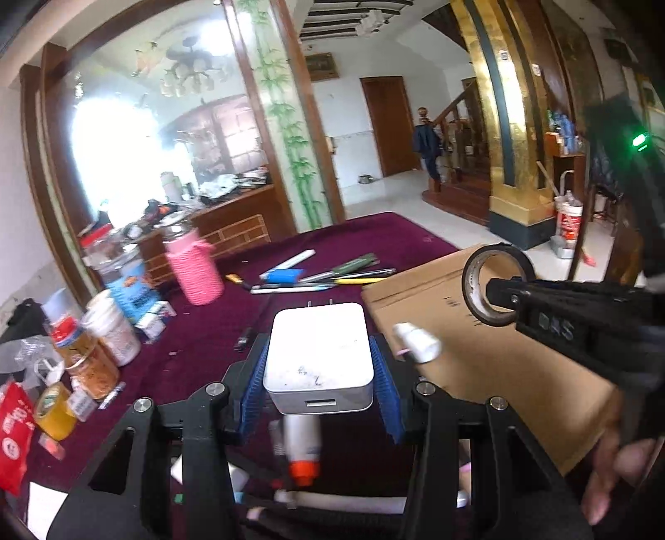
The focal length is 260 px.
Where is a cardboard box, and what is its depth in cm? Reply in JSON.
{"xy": [490, 365], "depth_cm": 20.0}
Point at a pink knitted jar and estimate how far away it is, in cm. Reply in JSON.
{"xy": [193, 270], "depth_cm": 43.3}
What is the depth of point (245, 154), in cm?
112.9
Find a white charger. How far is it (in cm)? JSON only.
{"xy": [318, 357], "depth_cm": 10.2}
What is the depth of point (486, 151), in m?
2.39
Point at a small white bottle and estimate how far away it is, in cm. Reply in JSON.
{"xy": [417, 342], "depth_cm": 23.6}
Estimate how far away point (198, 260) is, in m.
0.43
